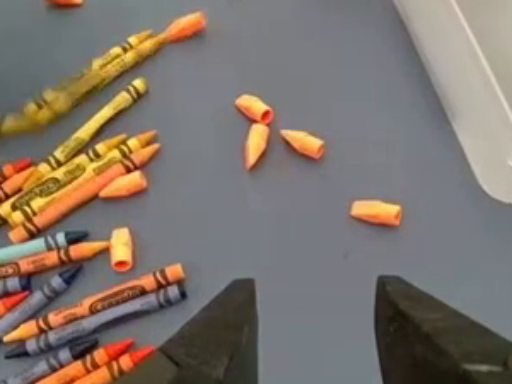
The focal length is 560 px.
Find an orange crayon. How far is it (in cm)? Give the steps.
Pixel: (169, 275)
Edges: (6, 336), (183, 270)
Span in pixels = √((183 − 6)² + (336 − 270)²) = 189 px
True span ≈ 9.1 cm
Depth = focal length × true span ÷ span in pixels = 560 × 9.1 ÷ 189 = 27.0 cm
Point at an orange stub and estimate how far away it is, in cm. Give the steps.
Pixel: (383, 212)
Edges: (352, 207), (401, 216)
Span in pixels = √((401 − 352)² + (216 − 207)²) = 50 px
True span ≈ 2.4 cm
Depth = focal length × true span ÷ span in pixels = 560 × 2.4 ÷ 50 = 26.9 cm
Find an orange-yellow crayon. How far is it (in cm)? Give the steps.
Pixel: (82, 192)
Edges: (11, 236), (158, 143)
Span in pixels = √((158 − 11)² + (236 − 143)²) = 174 px
True span ≈ 9.1 cm
Depth = focal length × true span ÷ span in pixels = 560 × 9.1 ÷ 174 = 29.3 cm
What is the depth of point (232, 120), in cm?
31.4
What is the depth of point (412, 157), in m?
0.297
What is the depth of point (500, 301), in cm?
26.2
